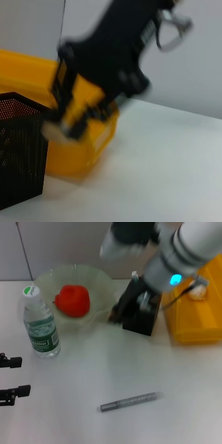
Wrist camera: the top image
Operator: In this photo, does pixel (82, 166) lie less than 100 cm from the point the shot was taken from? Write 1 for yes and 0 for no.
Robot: 1
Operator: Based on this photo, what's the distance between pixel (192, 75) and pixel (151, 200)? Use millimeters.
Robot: ~467 mm
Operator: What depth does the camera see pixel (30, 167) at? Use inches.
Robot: ~17.7 in
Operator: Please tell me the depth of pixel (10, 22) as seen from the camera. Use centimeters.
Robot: ~72.7 cm
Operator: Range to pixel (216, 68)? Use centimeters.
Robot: ~91.1 cm
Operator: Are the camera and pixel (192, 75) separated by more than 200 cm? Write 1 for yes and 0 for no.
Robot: 0
